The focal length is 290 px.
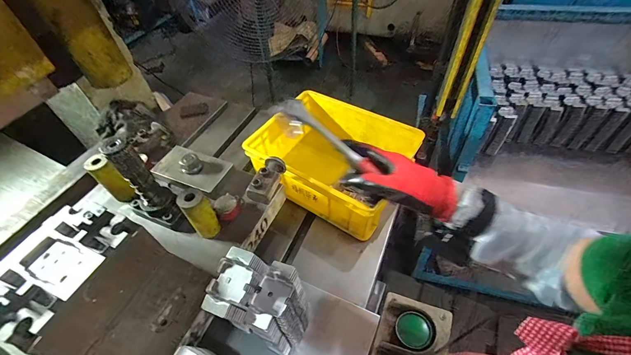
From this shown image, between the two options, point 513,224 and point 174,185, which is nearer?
point 513,224

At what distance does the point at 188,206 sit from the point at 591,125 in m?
1.384

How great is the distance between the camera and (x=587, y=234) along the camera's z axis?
36.3cm

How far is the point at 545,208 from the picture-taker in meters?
1.032

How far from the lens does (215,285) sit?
1.375 ft

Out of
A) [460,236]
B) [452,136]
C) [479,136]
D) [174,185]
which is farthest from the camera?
[452,136]

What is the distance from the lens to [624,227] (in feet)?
3.041

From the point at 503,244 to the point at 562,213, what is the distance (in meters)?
0.889

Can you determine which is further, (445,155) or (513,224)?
(445,155)

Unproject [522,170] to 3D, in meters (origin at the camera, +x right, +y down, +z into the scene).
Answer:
(0.779, -0.027, 1.103)

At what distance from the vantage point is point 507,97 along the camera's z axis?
1.149 metres

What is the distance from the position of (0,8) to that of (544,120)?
4.646 ft

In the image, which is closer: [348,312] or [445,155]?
[348,312]

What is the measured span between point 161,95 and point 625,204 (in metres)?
2.298

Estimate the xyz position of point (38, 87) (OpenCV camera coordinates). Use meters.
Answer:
(-0.246, -0.080, 0.261)

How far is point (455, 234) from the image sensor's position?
39.2cm

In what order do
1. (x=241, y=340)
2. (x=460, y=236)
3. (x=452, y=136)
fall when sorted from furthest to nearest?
(x=452, y=136) → (x=241, y=340) → (x=460, y=236)

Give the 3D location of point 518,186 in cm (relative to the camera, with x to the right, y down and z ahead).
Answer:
(74.0, 3.2, 107.1)

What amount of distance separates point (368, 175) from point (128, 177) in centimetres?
37.2

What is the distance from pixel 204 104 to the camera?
1.031 m

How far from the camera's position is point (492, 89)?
3.874 ft

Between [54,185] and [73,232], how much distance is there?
378 mm

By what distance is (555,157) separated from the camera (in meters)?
1.116
